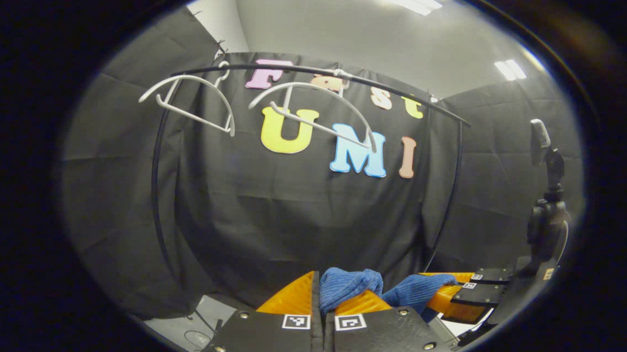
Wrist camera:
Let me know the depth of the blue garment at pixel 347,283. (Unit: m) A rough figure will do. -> Approximately 0.10 m
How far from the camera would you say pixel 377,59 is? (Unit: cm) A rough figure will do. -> Approximately 100 cm
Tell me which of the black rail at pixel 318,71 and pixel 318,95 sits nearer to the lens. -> The black rail at pixel 318,71
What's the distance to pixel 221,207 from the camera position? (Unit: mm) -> Approximately 804 mm
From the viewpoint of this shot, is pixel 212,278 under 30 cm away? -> Nope
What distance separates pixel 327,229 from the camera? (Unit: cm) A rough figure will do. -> Approximately 85 cm
